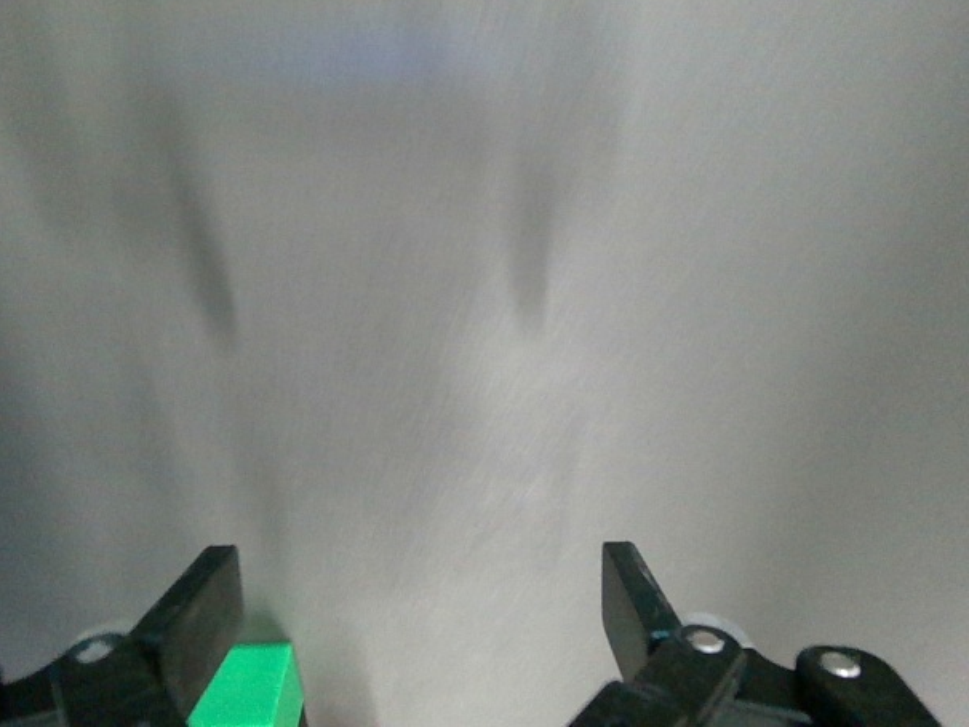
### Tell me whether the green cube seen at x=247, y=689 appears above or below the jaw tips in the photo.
Below

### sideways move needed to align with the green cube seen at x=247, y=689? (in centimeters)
Left 6.6 cm

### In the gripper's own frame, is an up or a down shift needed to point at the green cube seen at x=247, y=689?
Down

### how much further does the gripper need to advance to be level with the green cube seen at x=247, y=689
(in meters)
Approximately 0.047 m

